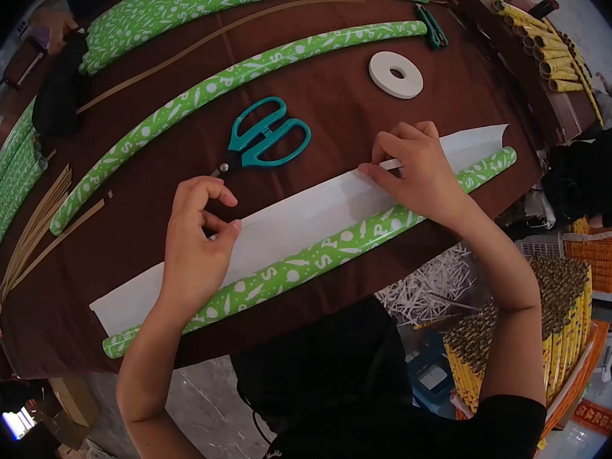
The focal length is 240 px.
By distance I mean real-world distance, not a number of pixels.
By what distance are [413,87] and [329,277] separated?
285 mm

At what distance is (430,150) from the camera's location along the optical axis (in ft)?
0.636

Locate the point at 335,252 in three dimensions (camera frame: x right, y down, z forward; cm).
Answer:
(3.0, 2.2, 23.2)

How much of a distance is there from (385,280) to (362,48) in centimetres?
33.5

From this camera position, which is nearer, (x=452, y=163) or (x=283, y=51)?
(x=283, y=51)

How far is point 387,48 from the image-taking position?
0.269 m

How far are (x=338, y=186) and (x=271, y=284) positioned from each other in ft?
0.419

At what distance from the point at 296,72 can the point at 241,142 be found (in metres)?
0.125

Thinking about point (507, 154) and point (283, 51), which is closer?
point (283, 51)

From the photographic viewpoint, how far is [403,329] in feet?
3.461

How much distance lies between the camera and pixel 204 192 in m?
0.195

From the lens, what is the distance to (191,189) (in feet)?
0.631

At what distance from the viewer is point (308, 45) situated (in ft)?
0.765

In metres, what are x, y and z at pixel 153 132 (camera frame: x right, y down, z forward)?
(-0.184, -0.117, 0.222)

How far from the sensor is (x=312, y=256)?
232 millimetres

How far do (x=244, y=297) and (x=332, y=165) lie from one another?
0.175 meters

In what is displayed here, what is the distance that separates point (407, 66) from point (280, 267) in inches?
13.03

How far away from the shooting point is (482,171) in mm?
249

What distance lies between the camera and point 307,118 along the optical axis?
10.27 inches

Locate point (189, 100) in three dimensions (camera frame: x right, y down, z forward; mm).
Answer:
(-138, -152, 221)
